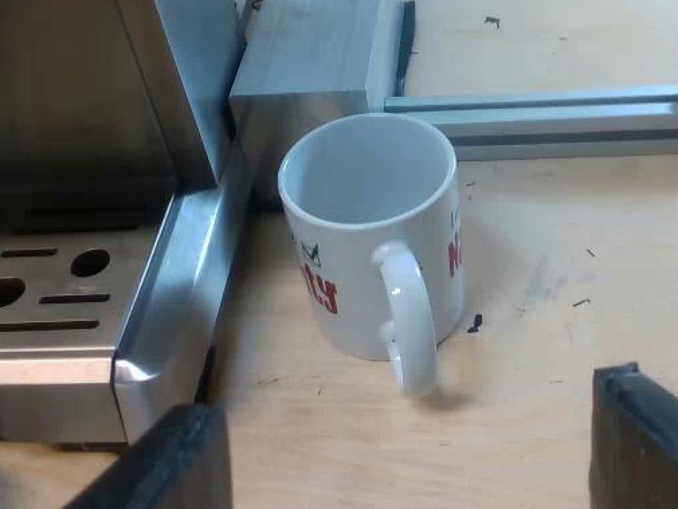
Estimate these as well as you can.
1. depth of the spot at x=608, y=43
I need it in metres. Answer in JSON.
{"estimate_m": 0.583}
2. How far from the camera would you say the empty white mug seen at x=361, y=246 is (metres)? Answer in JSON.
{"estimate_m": 0.348}
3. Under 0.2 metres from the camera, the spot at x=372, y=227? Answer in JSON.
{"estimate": false}
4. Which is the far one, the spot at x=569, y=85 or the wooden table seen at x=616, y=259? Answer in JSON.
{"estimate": "spot at x=569, y=85"}
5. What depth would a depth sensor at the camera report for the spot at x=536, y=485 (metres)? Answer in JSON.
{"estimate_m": 0.349}
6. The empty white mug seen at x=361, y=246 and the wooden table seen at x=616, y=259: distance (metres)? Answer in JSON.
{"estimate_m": 0.164}
